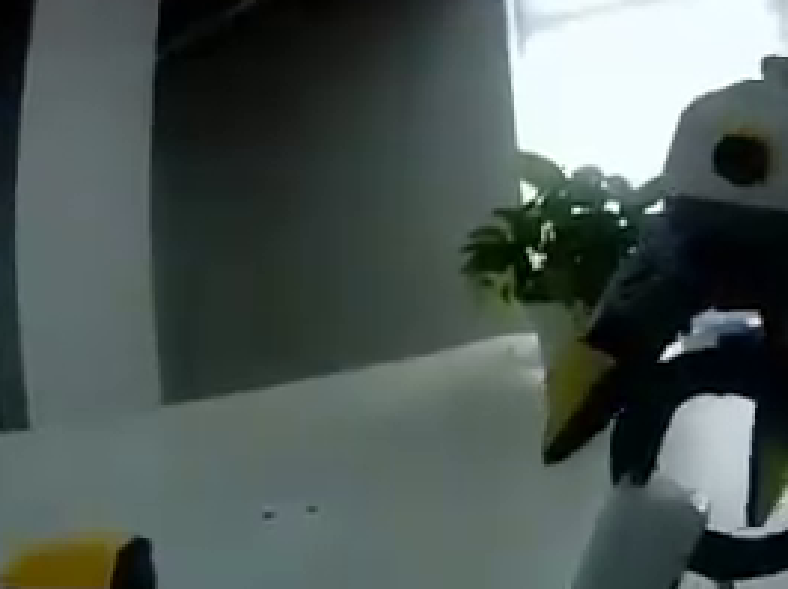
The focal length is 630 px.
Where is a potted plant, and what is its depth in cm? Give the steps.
Location: (545, 254)
Endpoints: (512, 302), (600, 171)
Size in the image = sqrt((600 - 512)^2 + (302 - 171)^2) = 158 px
Real size ≈ 25.5 cm
Depth = focal length * real size / size in the image = 630 * 25.5 / 158 = 101.7 cm
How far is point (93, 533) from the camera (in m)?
0.35
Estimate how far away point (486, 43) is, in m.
2.48
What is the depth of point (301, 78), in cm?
283.2
